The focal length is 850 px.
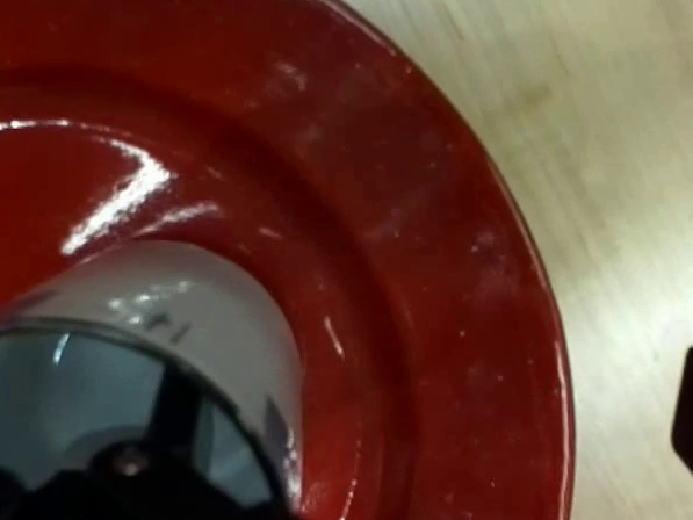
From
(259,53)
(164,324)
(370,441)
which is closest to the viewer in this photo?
(164,324)

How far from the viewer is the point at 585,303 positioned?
0.219 metres

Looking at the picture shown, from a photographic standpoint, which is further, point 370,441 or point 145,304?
point 370,441

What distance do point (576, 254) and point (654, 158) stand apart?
2.9 cm

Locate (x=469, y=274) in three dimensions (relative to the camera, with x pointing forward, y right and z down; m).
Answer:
(0.198, 0.028, 0.003)

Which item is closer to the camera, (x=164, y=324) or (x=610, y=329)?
(x=164, y=324)

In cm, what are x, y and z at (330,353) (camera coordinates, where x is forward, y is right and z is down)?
(21.6, -0.4, 2.4)

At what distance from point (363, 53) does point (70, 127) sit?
3.01 inches

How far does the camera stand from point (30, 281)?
0.218m

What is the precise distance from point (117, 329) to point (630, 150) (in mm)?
138

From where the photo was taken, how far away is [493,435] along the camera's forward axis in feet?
0.674

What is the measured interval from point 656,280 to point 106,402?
5.62 inches

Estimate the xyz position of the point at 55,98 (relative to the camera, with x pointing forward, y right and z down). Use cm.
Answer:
(20.6, -7.2, -4.0)

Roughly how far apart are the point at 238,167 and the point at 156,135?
0.022m

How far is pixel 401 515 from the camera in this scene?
0.217m

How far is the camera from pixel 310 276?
0.213m

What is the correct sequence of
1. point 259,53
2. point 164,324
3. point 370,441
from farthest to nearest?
point 370,441 → point 259,53 → point 164,324

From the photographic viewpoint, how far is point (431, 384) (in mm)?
208

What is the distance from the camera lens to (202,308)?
156 millimetres

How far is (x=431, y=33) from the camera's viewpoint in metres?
0.209

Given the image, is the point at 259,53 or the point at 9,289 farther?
the point at 9,289

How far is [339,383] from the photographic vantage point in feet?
0.713

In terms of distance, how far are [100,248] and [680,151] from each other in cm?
14.5
